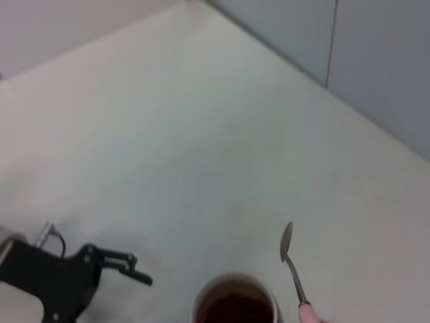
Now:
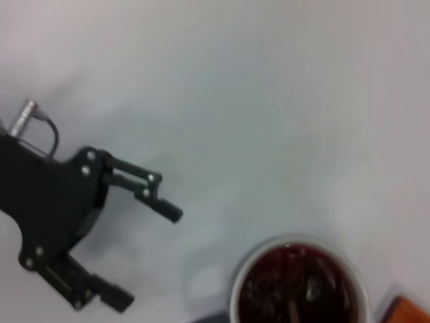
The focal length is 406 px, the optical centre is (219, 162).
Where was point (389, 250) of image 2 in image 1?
[309, 290]
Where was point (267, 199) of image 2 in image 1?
[221, 268]
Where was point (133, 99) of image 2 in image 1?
[120, 213]
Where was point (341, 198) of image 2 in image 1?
[272, 259]
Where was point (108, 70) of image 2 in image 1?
[102, 196]
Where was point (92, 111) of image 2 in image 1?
[91, 225]
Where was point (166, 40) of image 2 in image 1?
[142, 172]
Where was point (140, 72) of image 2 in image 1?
[124, 194]
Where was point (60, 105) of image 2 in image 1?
[68, 224]
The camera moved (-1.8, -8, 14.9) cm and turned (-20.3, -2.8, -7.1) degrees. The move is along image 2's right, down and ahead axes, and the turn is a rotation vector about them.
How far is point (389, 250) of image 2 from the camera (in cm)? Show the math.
Same point in image 1: (309, 290)
Lens distortion: small
Corrected for the turn = (309, 290) rotated by (20.3, 2.8, 7.1) degrees = (318, 154)
Shift in y = 154 − 250 = -96 px
Pixels from centre = 154 − 162 = -8 px
Depth = (focal length × move down − pixels from centre × move ahead) / shift = (406 × (-8) − (-8) × 14.9) / (-96) = (-3248 − (-119.2)) / (-96) = -3128.8 / (-96) = 32.6 cm
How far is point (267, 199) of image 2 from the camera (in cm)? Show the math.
Same point in image 1: (221, 268)
Lens distortion: small
Corrected for the turn = (221, 268) rotated by (20.3, 2.8, 7.1) degrees = (237, 123)
Shift in y = 123 − 199 = -76 px
Pixels from centre = 123 − 162 = -39 px
Depth = (focal length × move down − pixels from centre × move ahead) / shift = (406 × (-8) − (-39) × 14.9) / (-76) = (-3248 − (-581.1)) / (-76) = -2666.9 / (-76) = 35.1 cm
